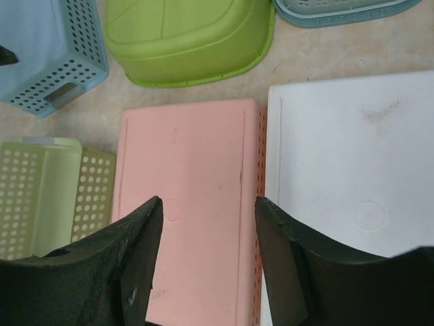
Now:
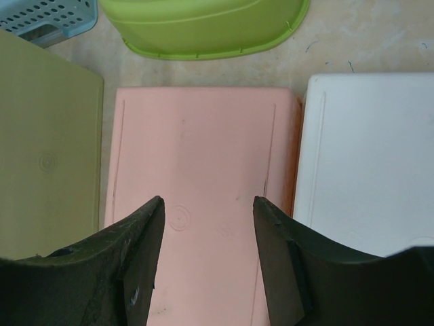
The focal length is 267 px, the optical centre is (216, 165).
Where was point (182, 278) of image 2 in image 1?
[178, 261]
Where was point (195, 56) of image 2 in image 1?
[185, 83]
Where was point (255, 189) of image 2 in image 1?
[233, 178]
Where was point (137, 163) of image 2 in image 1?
[139, 168]
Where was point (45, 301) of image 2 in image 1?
on the gripper
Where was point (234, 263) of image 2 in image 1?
[220, 243]
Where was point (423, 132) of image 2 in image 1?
[354, 121]
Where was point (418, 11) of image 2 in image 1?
[354, 37]
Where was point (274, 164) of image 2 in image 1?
[247, 156]
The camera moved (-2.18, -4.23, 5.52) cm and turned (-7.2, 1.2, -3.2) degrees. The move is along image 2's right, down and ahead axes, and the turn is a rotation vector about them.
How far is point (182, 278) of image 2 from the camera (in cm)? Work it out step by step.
In image 1: (178, 261)
Lens distortion: small
Without the rotation = (178, 261) rotated by (7.2, -1.2, 3.2) degrees = (170, 223)
Parallax in y = 223 − 278 = -55 px
Pixels from centre = 223 − 165 = 58 px
Depth = (focal length × move down − pixels from centre × move ahead) ÷ parallax = (267 × (-4.23) − 58 × 5.52) ÷ (-55) = (-1129.41 − 320.16) ÷ (-55) = -1449.57 ÷ (-55) = 26.4 cm
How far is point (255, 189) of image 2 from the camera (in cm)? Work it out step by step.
In image 1: (233, 178)
Lens distortion: small
Without the rotation = (233, 178) rotated by (7.2, -1.2, 3.2) degrees = (228, 145)
Parallax in y = 145 − 189 = -44 px
Pixels from centre = 145 − 165 = -20 px
Depth = (focal length × move down − pixels from centre × move ahead) ÷ parallax = (267 × (-4.23) − (-20) × 5.52) ÷ (-44) = (-1129.41 − (-110.4)) ÷ (-44) = -1019.01 ÷ (-44) = 23.2 cm
